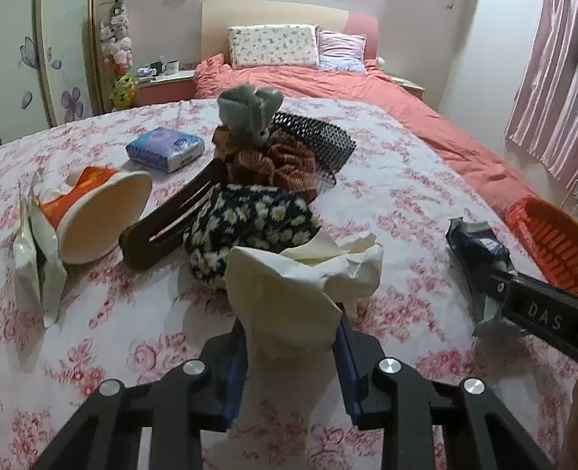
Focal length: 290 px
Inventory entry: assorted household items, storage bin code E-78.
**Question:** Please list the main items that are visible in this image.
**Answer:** A crumpled pale wrapper, black gripper fingers, scrunched fabric items, a small blue box, pillows and a floral cloth are visible.

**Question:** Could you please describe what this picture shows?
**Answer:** A black gripper is positioned at a crumpled, pale piece of material above a flower-patterned cloth strewn with assorted small objects, with pillows in the background.

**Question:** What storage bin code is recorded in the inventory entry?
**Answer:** The recorded storage bin code is E-78.

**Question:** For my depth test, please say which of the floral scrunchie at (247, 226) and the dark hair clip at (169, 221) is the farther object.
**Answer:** The dark hair clip

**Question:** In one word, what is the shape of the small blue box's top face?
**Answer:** Rectangular

